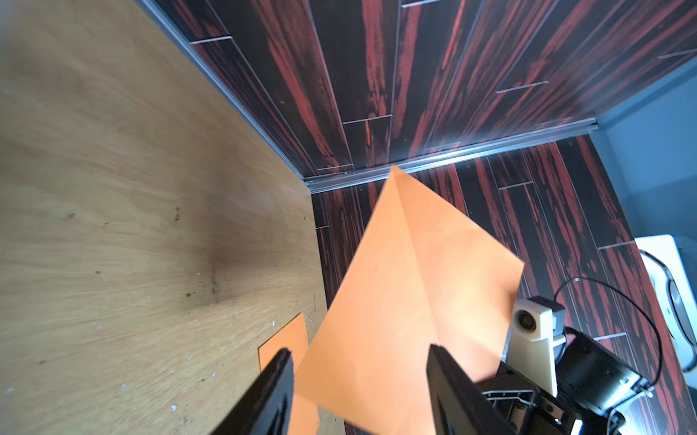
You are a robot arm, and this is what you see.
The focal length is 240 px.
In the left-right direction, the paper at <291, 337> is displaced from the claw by 115 mm to the left.
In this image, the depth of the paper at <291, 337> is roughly 429 mm.
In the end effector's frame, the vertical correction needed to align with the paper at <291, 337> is 278 mm down.
